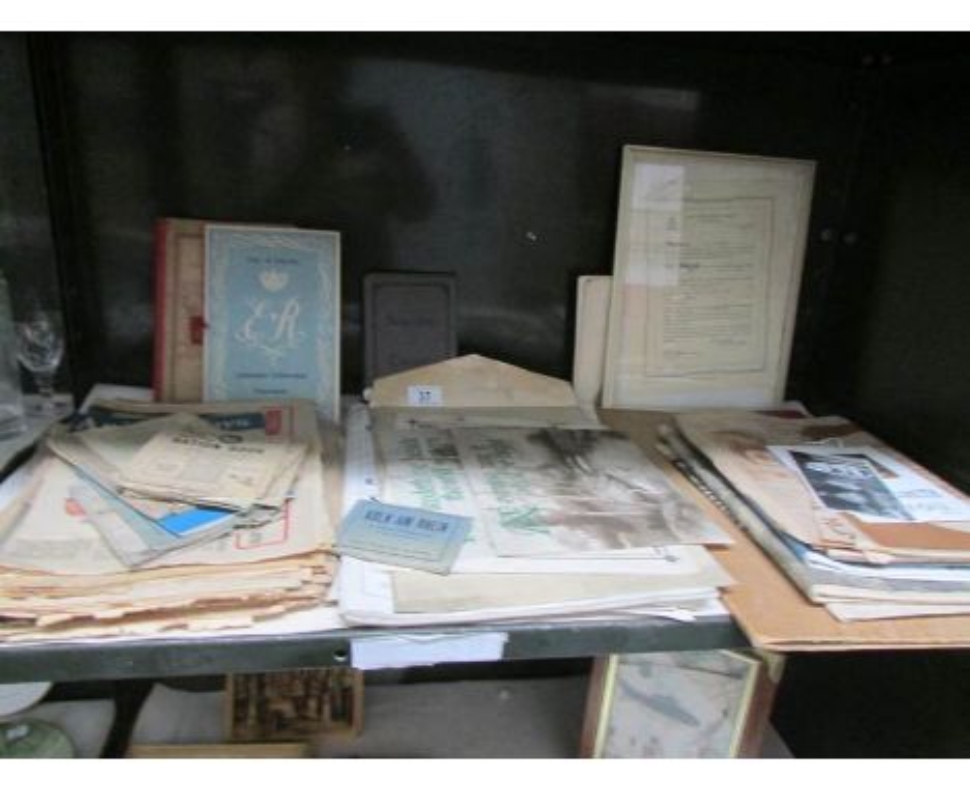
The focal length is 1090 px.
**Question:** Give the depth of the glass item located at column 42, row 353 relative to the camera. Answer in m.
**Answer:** 1.286 m

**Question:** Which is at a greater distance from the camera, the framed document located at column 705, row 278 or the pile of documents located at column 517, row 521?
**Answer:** the framed document

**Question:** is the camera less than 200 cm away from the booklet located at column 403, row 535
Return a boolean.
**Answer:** true

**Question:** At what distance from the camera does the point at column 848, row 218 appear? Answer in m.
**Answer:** 1.407 m

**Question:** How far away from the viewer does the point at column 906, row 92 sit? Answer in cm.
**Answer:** 129.0 cm

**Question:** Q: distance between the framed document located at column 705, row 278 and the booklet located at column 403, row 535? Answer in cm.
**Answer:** 57.1 cm

